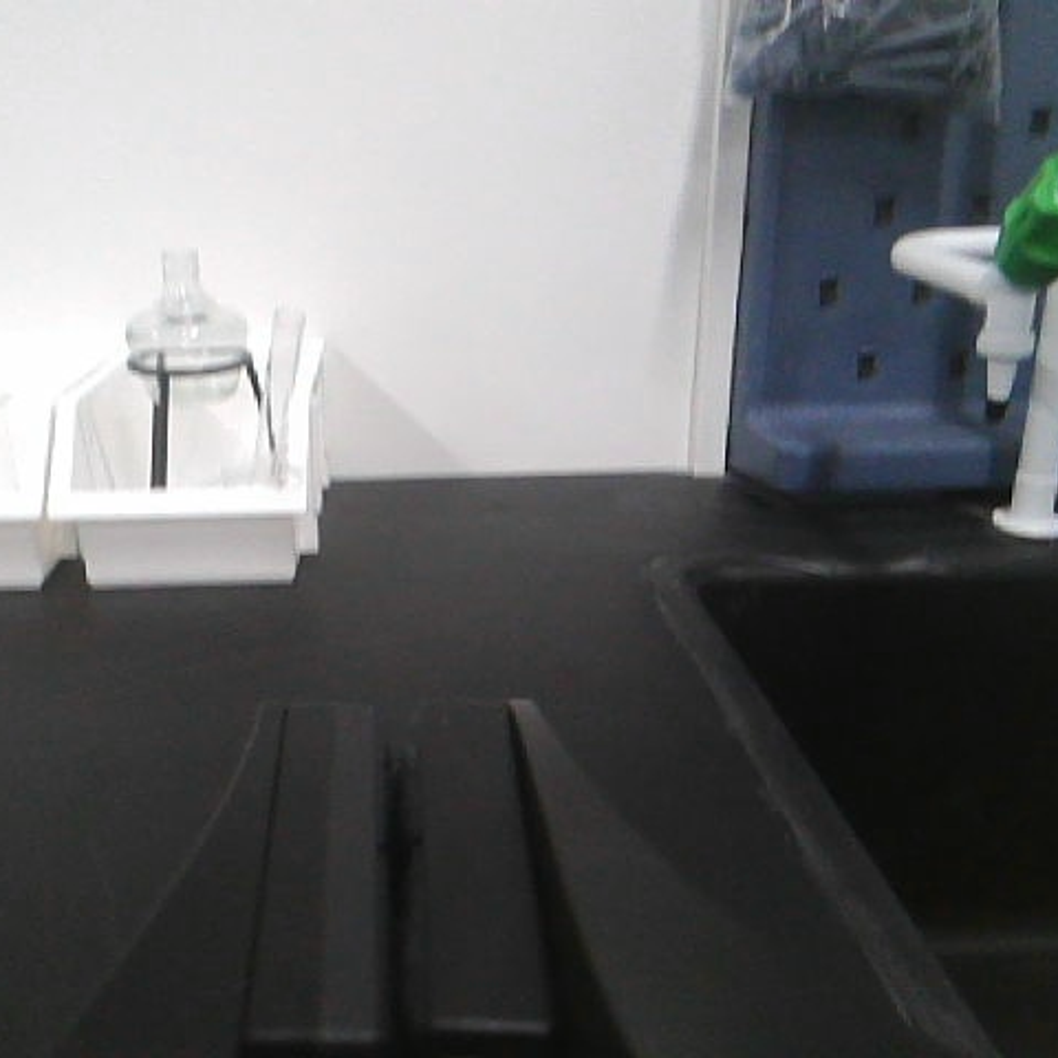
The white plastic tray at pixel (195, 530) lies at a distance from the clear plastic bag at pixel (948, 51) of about 562 mm.
